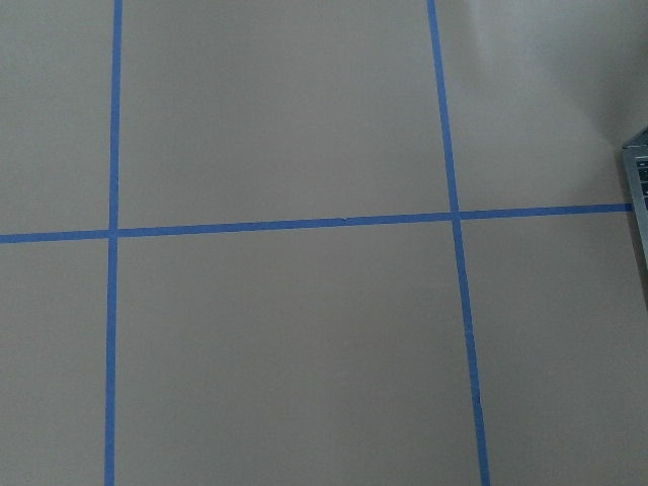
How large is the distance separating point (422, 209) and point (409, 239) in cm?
4.1

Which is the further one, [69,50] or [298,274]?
[69,50]

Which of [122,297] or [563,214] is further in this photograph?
[563,214]

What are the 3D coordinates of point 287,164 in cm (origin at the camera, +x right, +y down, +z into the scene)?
(-4.5, -9.7, 56.8)

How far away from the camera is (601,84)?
0.604 metres

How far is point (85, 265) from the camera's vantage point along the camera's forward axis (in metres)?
0.537

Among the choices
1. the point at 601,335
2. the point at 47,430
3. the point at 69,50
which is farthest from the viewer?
the point at 69,50

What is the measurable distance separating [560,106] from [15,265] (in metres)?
0.684

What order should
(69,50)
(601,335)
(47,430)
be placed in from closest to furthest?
(47,430) → (601,335) → (69,50)

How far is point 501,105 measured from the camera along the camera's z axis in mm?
593

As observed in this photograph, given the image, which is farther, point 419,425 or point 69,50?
point 69,50

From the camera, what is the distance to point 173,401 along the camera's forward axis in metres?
0.515

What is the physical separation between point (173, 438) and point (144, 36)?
1.583 feet

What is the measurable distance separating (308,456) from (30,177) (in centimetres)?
45.3

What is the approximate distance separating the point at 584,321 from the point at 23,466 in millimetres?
644

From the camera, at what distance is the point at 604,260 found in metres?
0.563

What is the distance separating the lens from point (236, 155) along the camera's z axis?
56.7cm

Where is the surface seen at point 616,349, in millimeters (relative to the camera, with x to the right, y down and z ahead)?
(340, 122, 545)

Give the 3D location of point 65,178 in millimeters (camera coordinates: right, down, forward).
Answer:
(-305, -78, 554)

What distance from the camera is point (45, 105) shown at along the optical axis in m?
0.568

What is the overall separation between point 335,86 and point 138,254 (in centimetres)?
31.3

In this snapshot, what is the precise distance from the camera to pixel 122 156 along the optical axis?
0.561 m

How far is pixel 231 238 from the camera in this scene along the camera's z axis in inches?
21.63
